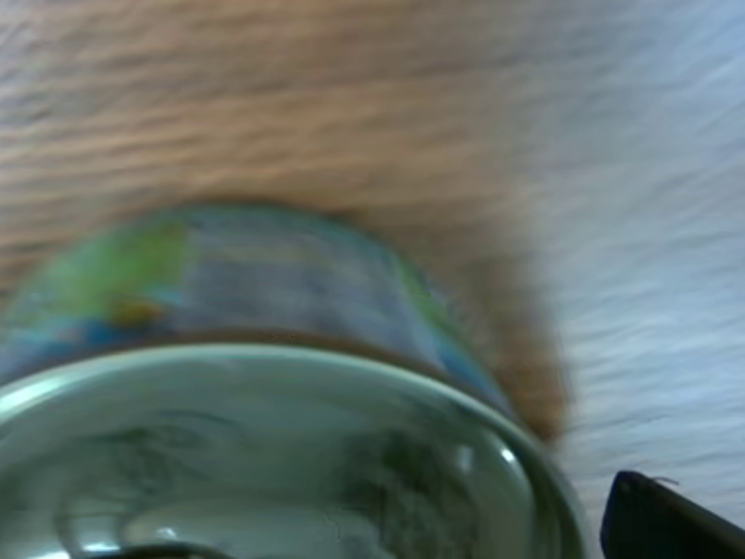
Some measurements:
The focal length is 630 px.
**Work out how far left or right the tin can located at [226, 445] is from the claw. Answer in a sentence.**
The off-center distance of the tin can located at [226, 445] from the gripper centerline is 9 millimetres to the left.

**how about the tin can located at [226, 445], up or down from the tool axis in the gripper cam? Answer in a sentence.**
In image space, the end effector points at the tin can located at [226, 445] after moving up.

